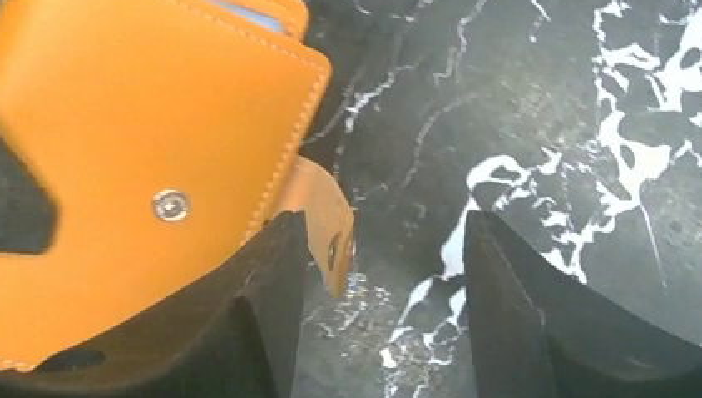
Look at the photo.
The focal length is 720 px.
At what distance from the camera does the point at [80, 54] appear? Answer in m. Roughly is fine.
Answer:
about 0.17 m
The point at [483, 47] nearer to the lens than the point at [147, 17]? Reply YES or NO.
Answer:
NO
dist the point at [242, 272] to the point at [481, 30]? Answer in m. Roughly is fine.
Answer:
about 0.19 m
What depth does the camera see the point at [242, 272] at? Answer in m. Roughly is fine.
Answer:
about 0.11 m
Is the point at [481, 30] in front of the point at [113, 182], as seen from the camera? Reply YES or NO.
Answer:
NO
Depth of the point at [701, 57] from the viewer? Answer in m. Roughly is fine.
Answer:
about 0.25 m
